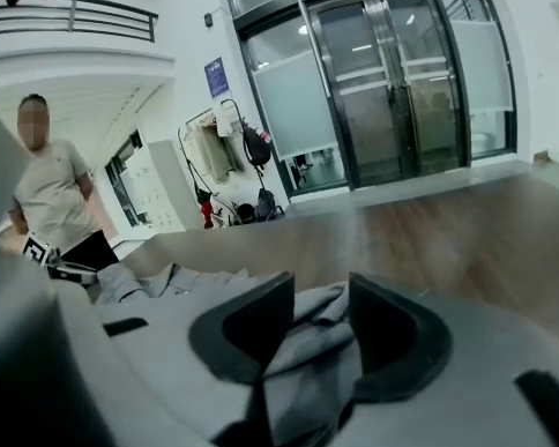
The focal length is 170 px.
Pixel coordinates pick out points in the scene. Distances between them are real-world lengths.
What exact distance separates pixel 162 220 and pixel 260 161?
85.56 inches

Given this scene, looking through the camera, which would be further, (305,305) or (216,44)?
(216,44)

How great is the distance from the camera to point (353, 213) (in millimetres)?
304

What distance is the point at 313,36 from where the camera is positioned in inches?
49.24

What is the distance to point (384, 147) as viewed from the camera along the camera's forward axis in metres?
1.719

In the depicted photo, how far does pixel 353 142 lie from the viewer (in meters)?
1.827

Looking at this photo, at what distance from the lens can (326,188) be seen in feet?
7.497

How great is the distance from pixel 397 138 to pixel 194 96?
2714 mm

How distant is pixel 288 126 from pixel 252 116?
1.570 feet

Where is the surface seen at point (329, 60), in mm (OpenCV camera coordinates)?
(485, -1829, 1387)

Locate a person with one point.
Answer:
[56,196]

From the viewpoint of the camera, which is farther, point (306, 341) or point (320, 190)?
point (320, 190)

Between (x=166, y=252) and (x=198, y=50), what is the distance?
8.581 feet

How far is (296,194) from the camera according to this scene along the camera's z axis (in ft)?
8.211

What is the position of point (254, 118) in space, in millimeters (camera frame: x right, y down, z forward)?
(-353, -1268, 1926)

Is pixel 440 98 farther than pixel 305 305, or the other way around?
pixel 440 98

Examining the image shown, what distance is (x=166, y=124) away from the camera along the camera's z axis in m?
2.339

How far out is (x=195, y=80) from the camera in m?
1.794
